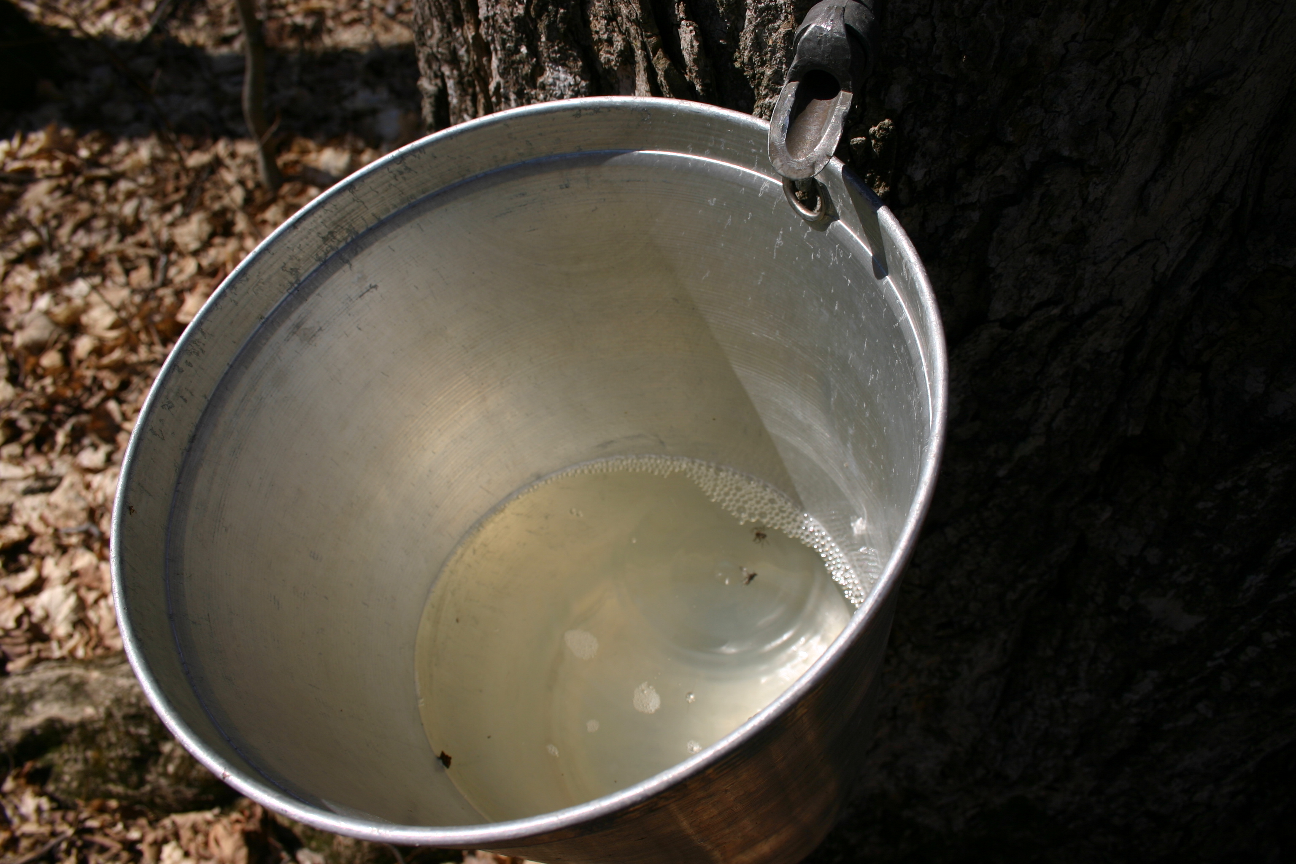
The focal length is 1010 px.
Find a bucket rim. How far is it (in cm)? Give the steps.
Position in the image: (668, 776)
Opposite edges: (214, 770), (907, 245)
Apparent size = sqrt((907 - 214)^2 + (770 - 245)^2) = 869 px
Real size: about 27.0 cm
Depth = focal length * real size / apparent size = 1010 * 27.0 / 869 = 31.4 cm
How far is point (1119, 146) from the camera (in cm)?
39.2
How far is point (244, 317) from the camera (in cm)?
45.1
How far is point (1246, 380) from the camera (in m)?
0.435
